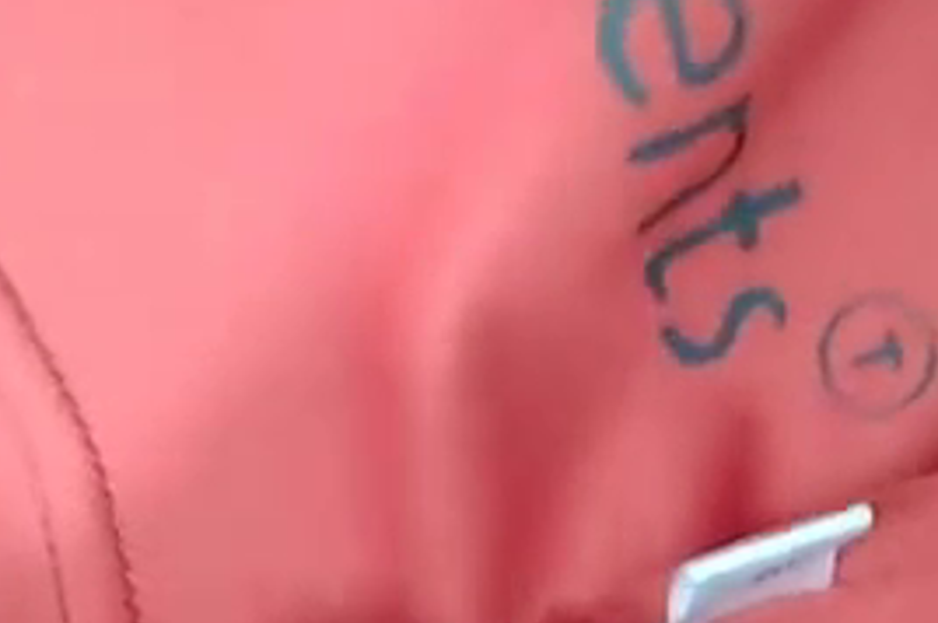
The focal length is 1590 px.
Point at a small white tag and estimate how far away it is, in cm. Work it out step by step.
Position in the image: (743, 575)
Edge pixels: (669, 601), (856, 541)
Apparent size = √((856 - 669)² + (601 - 541)²) = 196 px
Actual size ≈ 1.8 cm
Distance from the camera = focal length × actual size / apparent size = 1590 × 1.8 / 196 = 14.6 cm
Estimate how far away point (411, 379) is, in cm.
15.0
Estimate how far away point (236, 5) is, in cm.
13.8
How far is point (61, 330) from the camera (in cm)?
15.0
